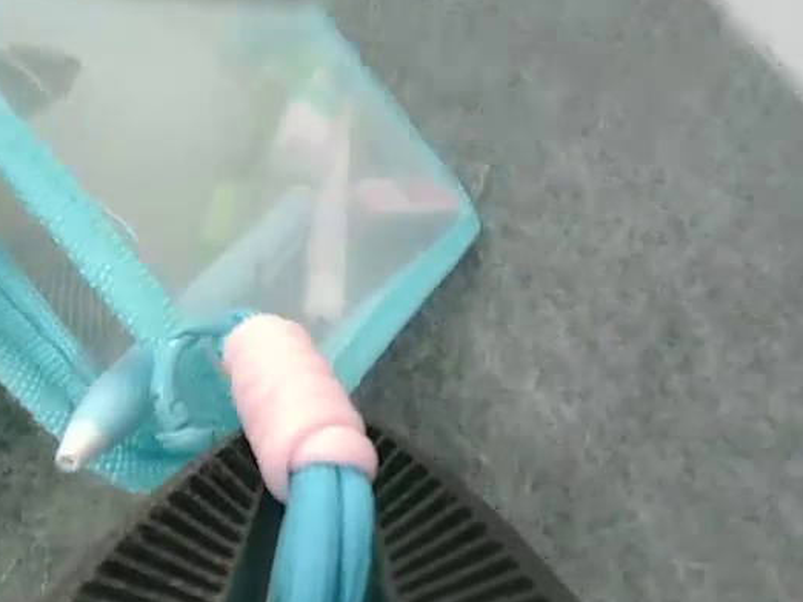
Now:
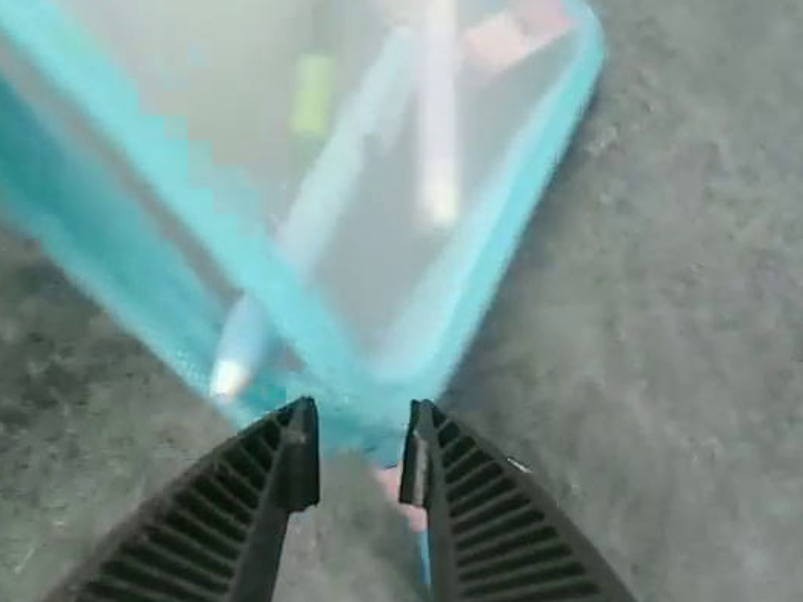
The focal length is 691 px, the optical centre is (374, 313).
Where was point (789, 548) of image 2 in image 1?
[678, 502]
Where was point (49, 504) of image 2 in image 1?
[30, 518]
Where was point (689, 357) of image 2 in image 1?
[573, 349]
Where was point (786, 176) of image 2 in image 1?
[636, 195]
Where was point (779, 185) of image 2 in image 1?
[631, 203]
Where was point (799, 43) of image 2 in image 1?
[635, 90]
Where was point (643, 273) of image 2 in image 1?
[527, 282]
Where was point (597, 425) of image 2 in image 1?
[502, 411]
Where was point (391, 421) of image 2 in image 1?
hidden
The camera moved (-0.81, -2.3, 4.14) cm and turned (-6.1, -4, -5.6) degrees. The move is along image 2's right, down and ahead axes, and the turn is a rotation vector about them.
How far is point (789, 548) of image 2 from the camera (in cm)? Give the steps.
Match in image 1: (678, 502)
Lens distortion: small
Without the rotation = (678, 502) rotated by (6.1, 4, 5.6) degrees = (712, 461)
Shift in y = 461 - 548 = -87 px
Pixels from centre = 461 - 313 = 148 px
Depth = (focal length · move down - pixels from centre · move ahead) / shift = (691 · (-2.3) - 148 · 4.14) / (-87) = (-1589.3 - 612.72) / (-87) = -2202.02 / (-87) = 25.3 cm
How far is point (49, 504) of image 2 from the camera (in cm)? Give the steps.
Match in image 1: (30, 518)
Lens distortion: small
Without the rotation = (30, 518) rotated by (6.1, 4, 5.6) degrees = (81, 405)
Shift in y = 405 - 504 = -99 px
Pixels from centre = 405 - 313 = 92 px
Depth = (focal length · move down - pixels from centre · move ahead) / shift = (691 · (-2.3) - 92 · 4.14) / (-99) = (-1589.3 - 380.88) / (-99) = -1970.18 / (-99) = 19.9 cm
